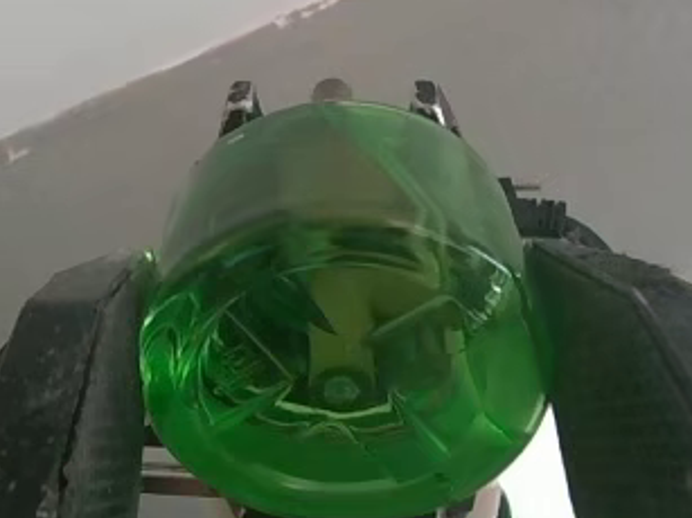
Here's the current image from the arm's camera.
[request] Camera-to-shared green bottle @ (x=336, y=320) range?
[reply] 9.7cm
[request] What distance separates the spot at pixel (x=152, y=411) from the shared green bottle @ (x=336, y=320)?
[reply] 2.4cm
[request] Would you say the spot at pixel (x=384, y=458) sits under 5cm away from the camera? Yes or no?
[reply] no
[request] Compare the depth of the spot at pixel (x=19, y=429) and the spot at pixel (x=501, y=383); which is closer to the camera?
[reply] the spot at pixel (x=19, y=429)
